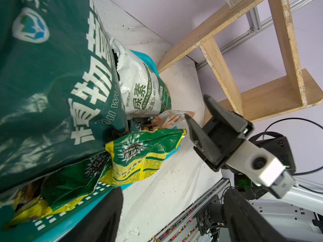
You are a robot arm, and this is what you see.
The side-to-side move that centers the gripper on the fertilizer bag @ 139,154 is 0.046 m left.
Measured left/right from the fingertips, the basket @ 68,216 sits 0.135 m left.
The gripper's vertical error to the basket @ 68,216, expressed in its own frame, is 0.091 m down.
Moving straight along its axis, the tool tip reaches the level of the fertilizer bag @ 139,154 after 0.072 m.
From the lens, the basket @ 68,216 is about 0.171 m away.
